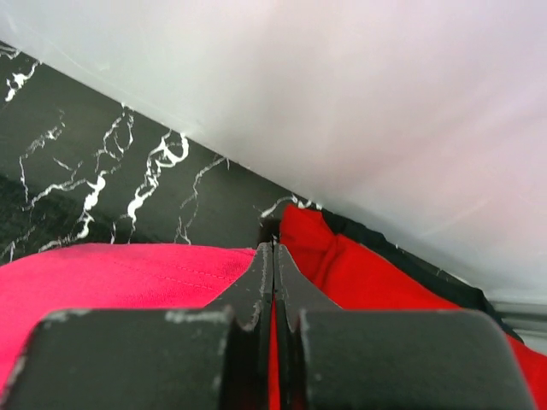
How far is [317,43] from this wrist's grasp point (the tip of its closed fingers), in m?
0.102

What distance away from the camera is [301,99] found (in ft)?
0.667

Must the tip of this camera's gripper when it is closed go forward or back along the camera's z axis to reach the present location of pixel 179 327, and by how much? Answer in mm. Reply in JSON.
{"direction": "back", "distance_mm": 116}

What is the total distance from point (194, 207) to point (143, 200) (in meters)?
0.044

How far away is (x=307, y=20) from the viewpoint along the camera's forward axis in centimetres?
15.1

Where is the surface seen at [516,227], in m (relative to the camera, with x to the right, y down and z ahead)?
(0.174, 0.014, 0.241)

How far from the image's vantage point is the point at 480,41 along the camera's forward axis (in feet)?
0.424

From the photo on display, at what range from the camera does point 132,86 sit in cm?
26.6

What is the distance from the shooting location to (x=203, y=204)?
0.304 metres

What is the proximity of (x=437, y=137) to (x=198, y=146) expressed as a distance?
0.208m

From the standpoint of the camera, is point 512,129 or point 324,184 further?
point 324,184

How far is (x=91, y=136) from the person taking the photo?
0.934ft

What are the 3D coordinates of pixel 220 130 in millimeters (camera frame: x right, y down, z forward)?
(-46, -65, 278)

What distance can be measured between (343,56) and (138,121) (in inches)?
8.24

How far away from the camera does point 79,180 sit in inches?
10.80

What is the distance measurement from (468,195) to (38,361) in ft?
0.819

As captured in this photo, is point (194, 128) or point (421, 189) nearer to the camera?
point (421, 189)

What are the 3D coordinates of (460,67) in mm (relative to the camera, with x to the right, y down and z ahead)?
(79, -61, 143)

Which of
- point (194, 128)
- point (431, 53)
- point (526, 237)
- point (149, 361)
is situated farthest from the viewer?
point (194, 128)

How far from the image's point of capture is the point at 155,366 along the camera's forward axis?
3.1cm

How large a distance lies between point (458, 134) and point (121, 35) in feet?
0.696

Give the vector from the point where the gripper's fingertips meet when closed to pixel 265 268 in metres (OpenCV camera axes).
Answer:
(-0.002, 0.001, -0.036)

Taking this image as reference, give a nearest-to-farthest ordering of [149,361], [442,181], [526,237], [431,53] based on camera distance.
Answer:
[149,361] < [431,53] < [442,181] < [526,237]

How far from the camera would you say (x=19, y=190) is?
25.9cm

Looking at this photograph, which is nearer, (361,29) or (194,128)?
(361,29)

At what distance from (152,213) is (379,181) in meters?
0.190

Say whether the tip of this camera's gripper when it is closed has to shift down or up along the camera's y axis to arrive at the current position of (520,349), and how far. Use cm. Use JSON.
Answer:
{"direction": "down", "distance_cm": 9.2}
